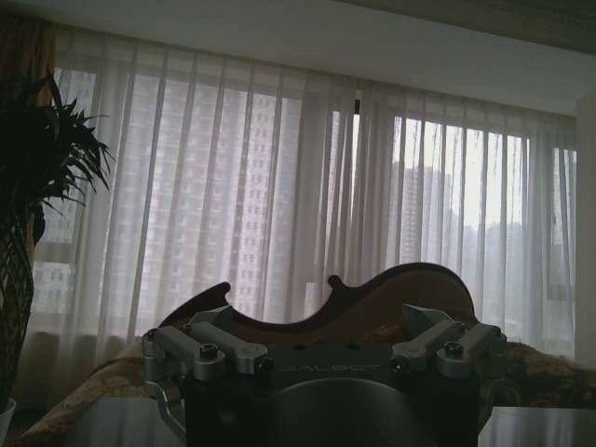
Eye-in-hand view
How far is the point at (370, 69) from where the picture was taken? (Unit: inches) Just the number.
92.4
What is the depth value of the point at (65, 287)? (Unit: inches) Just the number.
86.8
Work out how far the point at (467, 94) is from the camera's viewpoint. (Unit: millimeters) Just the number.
2571
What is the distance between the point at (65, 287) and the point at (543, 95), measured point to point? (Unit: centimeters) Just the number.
331.3
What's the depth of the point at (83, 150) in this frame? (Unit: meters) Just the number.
1.704
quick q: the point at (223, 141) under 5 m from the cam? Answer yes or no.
Yes.
